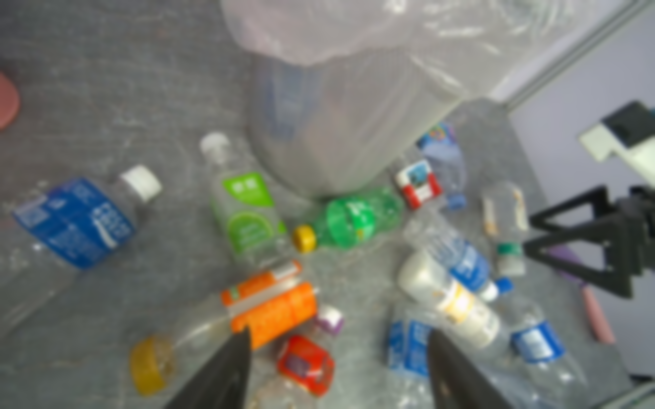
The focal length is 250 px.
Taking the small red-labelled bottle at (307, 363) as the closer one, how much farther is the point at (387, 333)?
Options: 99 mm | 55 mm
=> 99 mm
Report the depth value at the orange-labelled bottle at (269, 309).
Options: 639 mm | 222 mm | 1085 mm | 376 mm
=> 222 mm
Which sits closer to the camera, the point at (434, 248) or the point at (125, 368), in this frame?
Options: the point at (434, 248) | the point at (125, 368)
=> the point at (125, 368)
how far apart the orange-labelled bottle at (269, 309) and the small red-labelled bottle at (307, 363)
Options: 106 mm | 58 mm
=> 58 mm
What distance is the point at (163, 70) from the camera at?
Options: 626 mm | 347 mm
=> 347 mm
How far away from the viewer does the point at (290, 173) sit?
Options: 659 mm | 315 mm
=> 315 mm
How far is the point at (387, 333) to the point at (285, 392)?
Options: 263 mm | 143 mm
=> 143 mm
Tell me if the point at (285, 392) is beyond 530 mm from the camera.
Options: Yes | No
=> No
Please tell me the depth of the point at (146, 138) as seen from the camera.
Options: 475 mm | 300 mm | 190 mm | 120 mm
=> 300 mm
